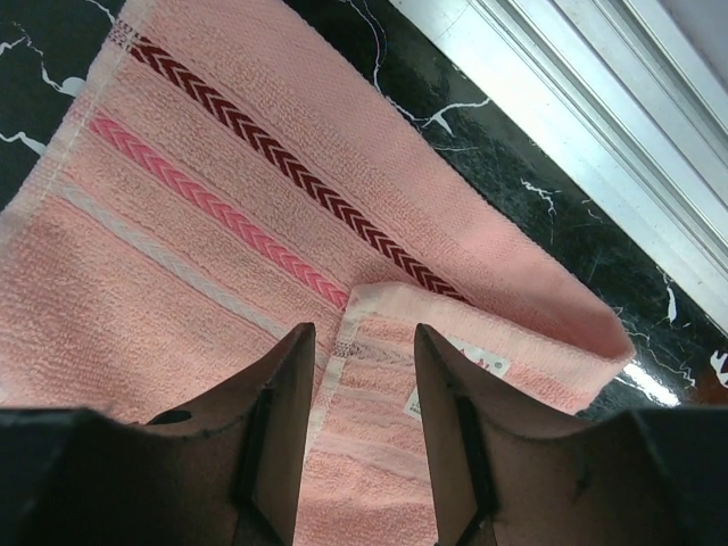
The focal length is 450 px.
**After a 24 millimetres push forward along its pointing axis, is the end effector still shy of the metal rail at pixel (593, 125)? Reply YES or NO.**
YES.

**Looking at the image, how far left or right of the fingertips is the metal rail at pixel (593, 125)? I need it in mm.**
80 millimetres to the right.

